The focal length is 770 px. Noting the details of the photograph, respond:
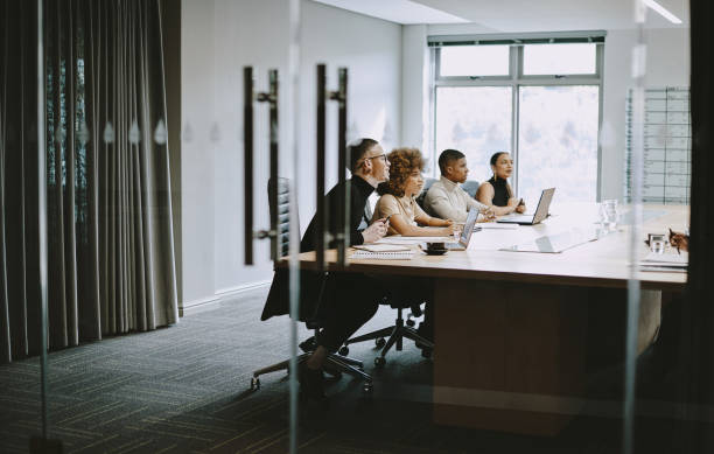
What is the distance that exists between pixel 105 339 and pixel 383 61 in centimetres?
222

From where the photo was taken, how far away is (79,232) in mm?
3969

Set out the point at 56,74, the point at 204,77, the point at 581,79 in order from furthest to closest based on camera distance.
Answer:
the point at 204,77, the point at 56,74, the point at 581,79

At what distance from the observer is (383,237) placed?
4426 millimetres

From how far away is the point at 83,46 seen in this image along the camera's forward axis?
4082 mm

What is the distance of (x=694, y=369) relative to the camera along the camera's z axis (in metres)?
2.55

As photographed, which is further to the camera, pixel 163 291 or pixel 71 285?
pixel 163 291

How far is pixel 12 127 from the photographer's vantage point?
3.65m

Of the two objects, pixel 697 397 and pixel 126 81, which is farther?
pixel 126 81

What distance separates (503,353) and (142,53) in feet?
9.44

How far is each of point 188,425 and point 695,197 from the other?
2.30 metres

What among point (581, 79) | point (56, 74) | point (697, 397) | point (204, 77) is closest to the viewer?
point (697, 397)

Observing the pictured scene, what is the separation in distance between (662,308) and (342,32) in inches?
69.9

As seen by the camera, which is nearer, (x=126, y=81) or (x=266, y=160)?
(x=266, y=160)

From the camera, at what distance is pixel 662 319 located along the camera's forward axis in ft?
9.30

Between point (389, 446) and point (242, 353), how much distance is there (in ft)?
4.50

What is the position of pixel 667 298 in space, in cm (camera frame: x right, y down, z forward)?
(116, 27, 288)

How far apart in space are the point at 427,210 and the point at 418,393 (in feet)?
4.79

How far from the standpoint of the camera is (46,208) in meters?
3.71

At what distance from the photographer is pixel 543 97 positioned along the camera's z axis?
3.28m

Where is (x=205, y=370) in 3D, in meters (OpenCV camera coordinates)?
(-0.82, 0.78, 4.19)

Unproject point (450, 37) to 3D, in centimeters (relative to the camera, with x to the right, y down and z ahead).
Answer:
(44, -89, 363)

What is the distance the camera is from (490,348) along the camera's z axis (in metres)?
3.40
